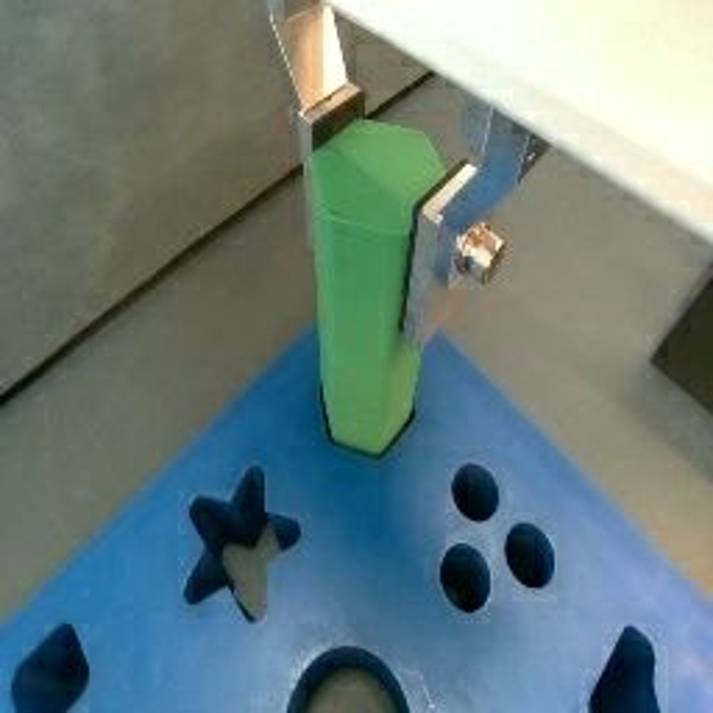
closer one (point (x=327, y=252), point (x=201, y=508)) = point (x=327, y=252)
point (x=201, y=508) to point (x=332, y=441) straight line (cm) = 6
more distant: point (x=452, y=43) or point (x=338, y=391) = point (x=338, y=391)
point-to-point distance point (x=162, y=444)–point (x=452, y=43) (cm) = 22
depth reading for point (x=697, y=316) (cm) = 23
point (x=697, y=316) to point (x=338, y=391) straight line (cm) = 20
farther object (point (x=332, y=441) | point (x=162, y=444)) = point (x=162, y=444)
